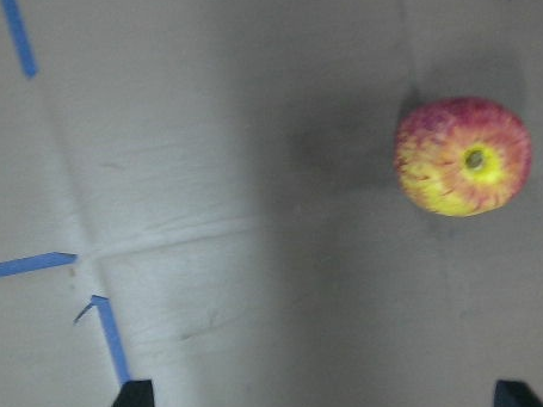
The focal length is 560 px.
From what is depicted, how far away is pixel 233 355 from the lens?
1.259 ft

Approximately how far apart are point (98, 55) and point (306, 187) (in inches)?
5.87

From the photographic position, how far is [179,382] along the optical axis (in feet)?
1.283

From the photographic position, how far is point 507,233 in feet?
1.172

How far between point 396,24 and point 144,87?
0.506ft

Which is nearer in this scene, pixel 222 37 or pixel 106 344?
pixel 222 37

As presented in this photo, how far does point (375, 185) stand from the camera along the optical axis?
13.82 inches

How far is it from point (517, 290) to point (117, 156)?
274 mm

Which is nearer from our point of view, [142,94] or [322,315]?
[142,94]

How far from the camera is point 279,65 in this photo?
0.334 metres

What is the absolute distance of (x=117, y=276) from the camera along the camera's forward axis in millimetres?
372

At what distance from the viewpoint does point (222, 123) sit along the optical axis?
1.128 feet

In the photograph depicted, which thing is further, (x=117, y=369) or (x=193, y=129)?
(x=117, y=369)

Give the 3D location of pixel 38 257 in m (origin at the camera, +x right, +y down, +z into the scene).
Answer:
(-0.155, 0.036, 0.371)

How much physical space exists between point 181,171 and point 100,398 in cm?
17.7

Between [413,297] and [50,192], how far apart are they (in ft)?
0.809

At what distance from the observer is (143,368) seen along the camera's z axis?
1.278 feet

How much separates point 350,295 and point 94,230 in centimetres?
17.3

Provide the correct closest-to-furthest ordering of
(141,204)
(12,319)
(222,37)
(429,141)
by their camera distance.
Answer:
(429,141)
(222,37)
(141,204)
(12,319)

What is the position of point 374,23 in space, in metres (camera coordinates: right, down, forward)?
(0.060, -0.105, 0.326)

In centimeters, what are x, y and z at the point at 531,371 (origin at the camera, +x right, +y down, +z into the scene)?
(18.0, 11.7, 38.2)

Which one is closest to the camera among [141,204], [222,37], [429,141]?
[429,141]

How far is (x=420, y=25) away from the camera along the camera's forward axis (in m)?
0.326
